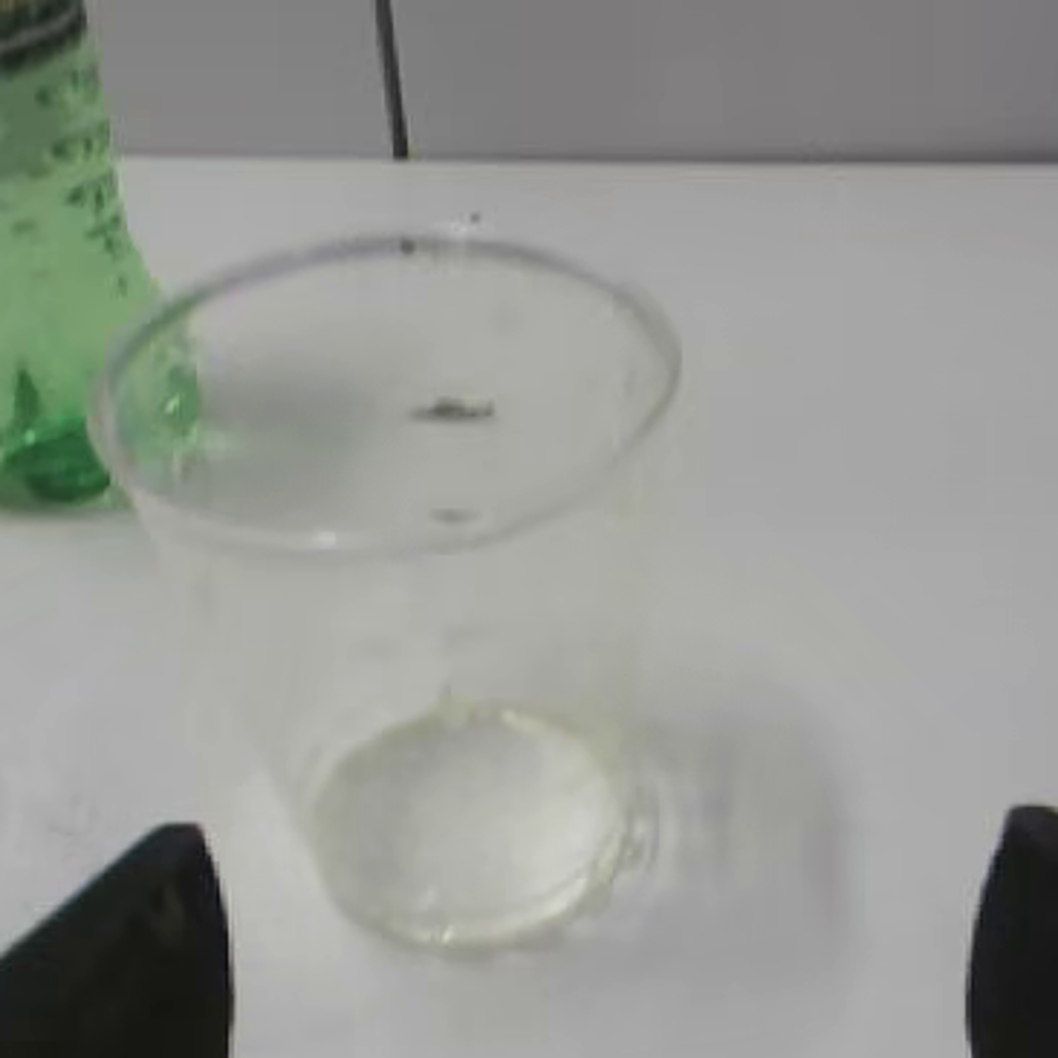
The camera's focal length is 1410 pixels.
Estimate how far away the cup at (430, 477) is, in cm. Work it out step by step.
True span ~ 10.8 cm
Opposite edges: (312, 249), (628, 860)
Apparent span = sqrt((628 - 312)**2 + (860 - 249)**2) = 688 px
Depth = focal length * true span / apparent span = 1410 * 10.8 / 688 = 22.1 cm
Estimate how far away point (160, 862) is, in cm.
10.8
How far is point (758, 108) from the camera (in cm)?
41.6
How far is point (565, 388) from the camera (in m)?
0.207
